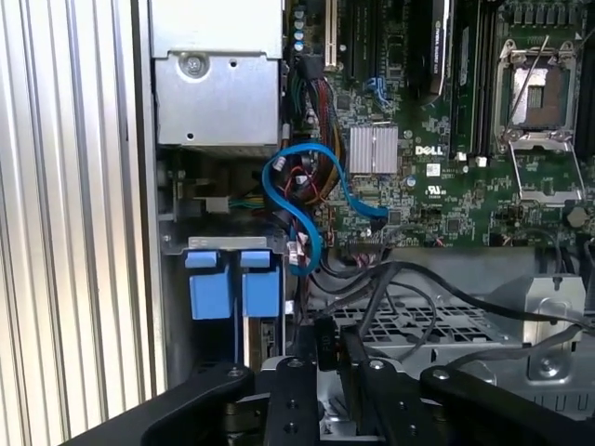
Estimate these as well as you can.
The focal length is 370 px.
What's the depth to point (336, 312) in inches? 14.0 in
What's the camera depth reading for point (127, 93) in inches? 13.6 in
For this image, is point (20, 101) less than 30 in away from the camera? Yes
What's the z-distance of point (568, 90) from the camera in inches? 13.5 in
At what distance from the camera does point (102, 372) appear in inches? 14.7 in
